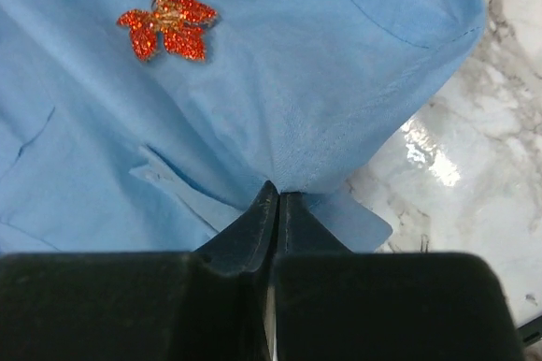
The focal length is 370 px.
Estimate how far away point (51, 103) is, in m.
0.239
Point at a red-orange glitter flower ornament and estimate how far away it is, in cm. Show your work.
Position in the image: (177, 15)
Endpoints: (121, 25), (209, 25)
Apparent size = 209 - 121 = 88 px
Real size ~ 5.5 cm
Depth = focal length * real size / apparent size = 370 * 5.5 / 88 = 23.1 cm
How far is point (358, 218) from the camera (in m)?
0.176
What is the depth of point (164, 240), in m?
0.232
